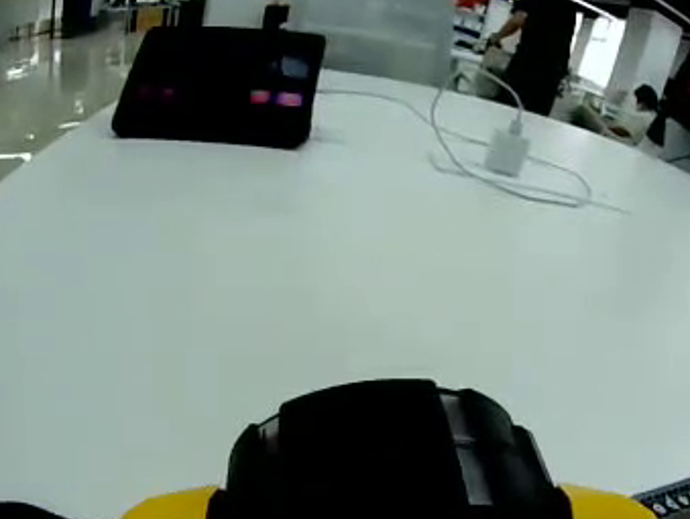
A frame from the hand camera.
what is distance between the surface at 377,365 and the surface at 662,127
156.1 centimetres
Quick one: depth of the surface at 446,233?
34.7 centimetres
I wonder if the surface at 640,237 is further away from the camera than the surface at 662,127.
no
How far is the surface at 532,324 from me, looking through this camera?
26.0 centimetres
